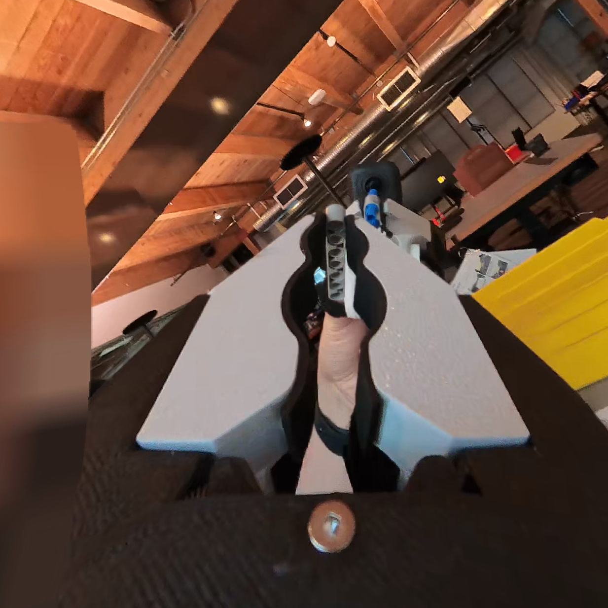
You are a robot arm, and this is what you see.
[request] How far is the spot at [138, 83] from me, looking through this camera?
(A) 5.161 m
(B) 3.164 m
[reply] B
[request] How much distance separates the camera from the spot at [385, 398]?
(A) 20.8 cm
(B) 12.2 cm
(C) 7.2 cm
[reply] C
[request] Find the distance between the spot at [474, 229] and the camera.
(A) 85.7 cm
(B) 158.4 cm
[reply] B
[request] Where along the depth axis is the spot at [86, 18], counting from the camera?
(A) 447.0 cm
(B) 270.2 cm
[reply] B
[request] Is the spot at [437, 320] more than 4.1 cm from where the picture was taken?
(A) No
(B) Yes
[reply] B
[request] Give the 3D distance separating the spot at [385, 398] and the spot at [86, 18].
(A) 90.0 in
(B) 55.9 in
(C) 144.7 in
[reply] C
